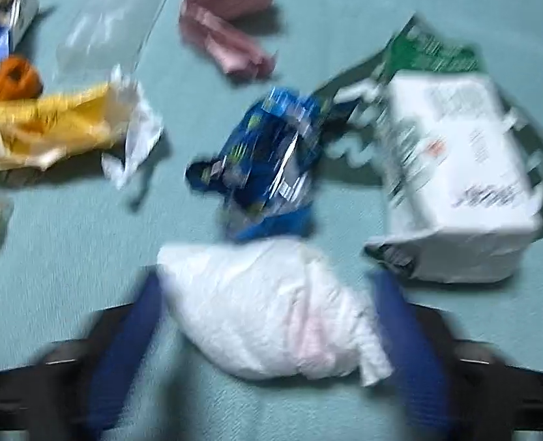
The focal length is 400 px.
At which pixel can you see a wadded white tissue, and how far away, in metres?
(270, 314), 0.115 metres

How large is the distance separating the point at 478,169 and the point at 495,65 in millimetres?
147

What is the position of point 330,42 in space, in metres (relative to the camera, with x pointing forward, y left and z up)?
(0.220, -0.036, 0.105)

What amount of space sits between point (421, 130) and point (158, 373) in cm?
12.5

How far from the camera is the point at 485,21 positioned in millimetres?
246

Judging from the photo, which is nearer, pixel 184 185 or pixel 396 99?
pixel 396 99

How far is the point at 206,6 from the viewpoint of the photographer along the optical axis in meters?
0.201

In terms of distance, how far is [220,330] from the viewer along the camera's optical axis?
0.393 ft

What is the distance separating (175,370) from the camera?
13.0cm

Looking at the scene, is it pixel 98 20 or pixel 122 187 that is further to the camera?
pixel 98 20

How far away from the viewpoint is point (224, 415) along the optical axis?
123mm

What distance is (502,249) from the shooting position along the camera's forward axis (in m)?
0.117

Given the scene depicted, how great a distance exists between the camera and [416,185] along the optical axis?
0.124 metres

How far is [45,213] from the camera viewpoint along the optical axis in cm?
15.8

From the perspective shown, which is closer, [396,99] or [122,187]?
[396,99]

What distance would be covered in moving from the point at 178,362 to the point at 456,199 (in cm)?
10.7

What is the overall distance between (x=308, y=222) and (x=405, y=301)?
66mm

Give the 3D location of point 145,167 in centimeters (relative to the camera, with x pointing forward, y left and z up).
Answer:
(17.2, 5.6, 2.3)
